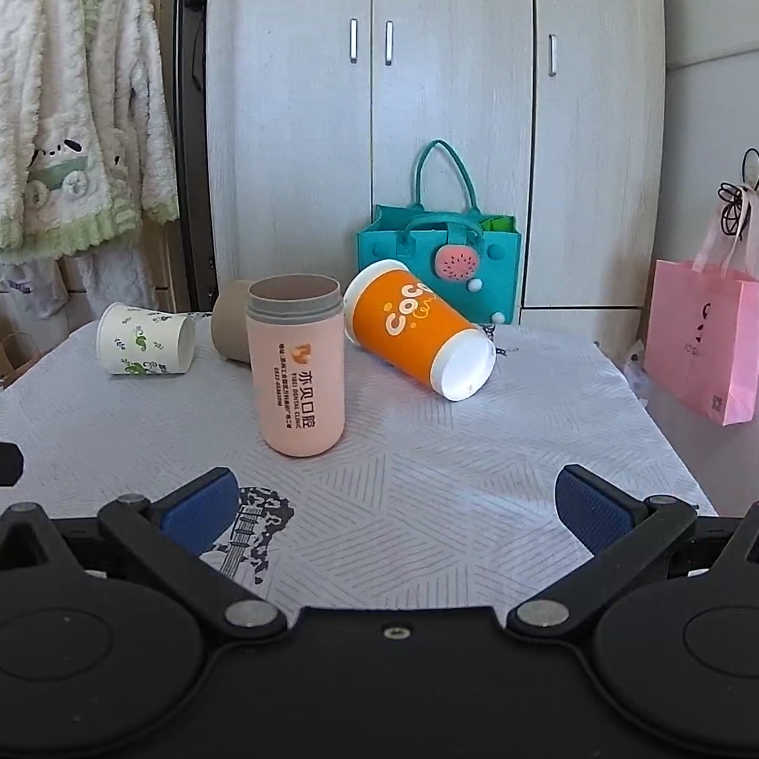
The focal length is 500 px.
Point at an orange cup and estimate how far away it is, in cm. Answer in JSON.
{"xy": [394, 314], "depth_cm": 42.3}
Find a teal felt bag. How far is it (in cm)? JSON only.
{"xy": [464, 254], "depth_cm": 85.3}
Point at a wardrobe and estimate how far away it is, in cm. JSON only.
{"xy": [372, 27], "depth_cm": 86.1}
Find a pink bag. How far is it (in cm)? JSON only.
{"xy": [704, 335], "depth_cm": 80.9}
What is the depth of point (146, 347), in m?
0.404
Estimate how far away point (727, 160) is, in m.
0.790
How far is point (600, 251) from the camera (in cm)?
110.7
